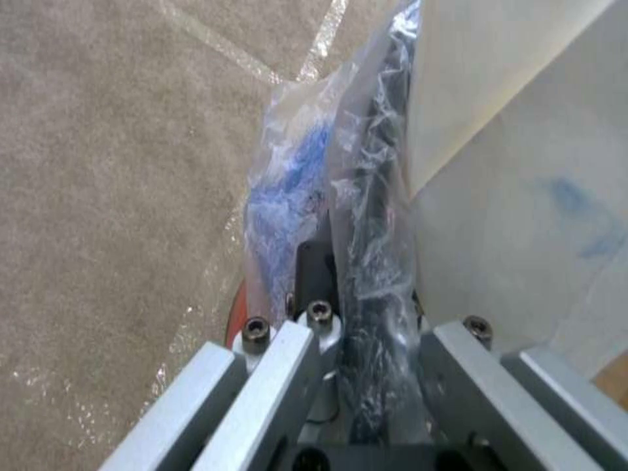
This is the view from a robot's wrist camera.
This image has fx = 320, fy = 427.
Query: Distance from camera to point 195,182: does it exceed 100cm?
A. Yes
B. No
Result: B.
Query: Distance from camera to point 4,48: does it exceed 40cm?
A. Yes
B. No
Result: A.
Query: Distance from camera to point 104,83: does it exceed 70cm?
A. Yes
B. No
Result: B.
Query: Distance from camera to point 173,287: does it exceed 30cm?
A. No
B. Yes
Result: B.
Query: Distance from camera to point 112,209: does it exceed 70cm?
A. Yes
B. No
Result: B.
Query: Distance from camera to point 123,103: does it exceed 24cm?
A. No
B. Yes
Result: B.
